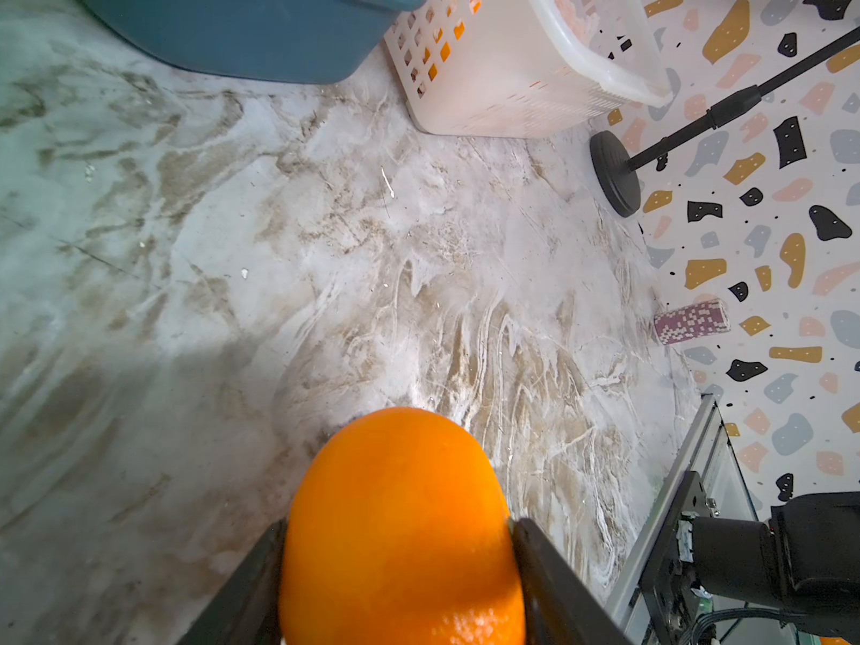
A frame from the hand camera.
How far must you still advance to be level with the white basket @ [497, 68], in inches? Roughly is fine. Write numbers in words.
seven inches

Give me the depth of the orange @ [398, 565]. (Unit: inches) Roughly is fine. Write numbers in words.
three inches

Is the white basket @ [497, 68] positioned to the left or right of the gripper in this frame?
right

